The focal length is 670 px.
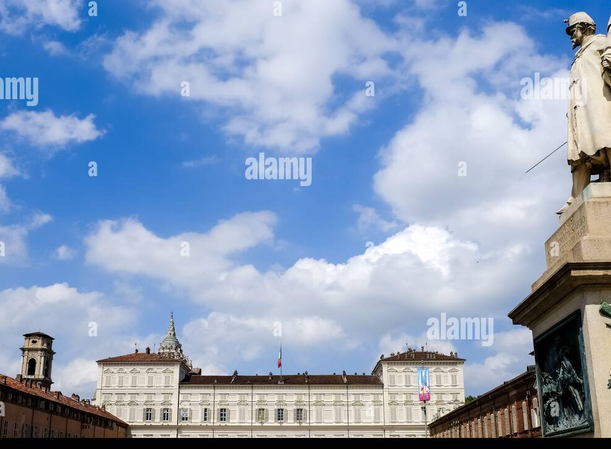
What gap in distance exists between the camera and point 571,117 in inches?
306

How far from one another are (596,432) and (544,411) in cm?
151

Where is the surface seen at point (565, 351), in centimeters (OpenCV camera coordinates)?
(269, 131, 706)

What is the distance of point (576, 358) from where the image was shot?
681cm

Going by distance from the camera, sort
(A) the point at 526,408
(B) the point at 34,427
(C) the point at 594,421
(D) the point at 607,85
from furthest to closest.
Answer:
(B) the point at 34,427, (A) the point at 526,408, (D) the point at 607,85, (C) the point at 594,421

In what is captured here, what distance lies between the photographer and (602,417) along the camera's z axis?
6266mm

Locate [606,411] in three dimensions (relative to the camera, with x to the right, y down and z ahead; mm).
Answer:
(2756, 1704, 6285)

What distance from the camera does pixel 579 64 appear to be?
776cm

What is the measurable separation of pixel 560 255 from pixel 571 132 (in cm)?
143

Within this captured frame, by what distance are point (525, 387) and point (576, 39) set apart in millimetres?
51456

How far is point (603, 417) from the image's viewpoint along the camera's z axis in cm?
627

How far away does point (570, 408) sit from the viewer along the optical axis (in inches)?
273

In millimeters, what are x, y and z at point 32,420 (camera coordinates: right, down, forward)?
(-30520, 21912, 73986)

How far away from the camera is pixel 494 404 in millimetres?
62787

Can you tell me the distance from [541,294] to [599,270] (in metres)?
0.98

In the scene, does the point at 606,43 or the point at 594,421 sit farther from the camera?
the point at 606,43

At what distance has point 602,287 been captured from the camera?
662 cm

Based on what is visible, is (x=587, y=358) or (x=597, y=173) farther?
(x=597, y=173)

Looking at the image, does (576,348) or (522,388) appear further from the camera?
(522,388)

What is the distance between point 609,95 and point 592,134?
49 cm
